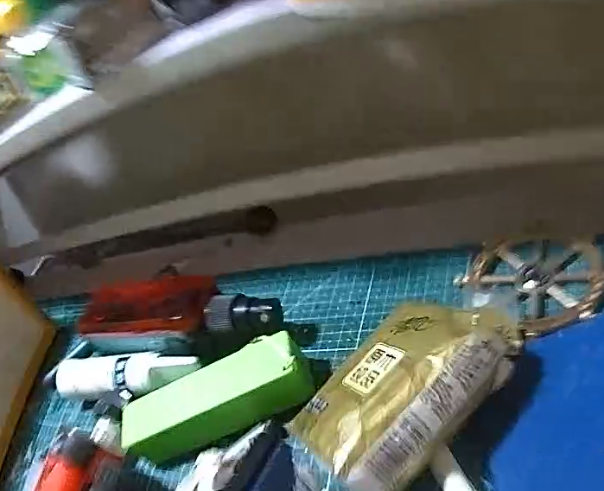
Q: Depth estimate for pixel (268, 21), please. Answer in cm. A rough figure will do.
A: 18 centimeters
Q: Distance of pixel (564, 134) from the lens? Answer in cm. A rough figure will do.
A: 24 centimeters
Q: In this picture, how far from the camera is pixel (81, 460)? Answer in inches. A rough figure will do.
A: 8 inches
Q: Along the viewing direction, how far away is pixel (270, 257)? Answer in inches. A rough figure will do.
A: 12 inches
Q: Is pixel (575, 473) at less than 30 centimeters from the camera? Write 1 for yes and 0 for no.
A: 1
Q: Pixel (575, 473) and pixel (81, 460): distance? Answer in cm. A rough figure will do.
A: 20 centimeters
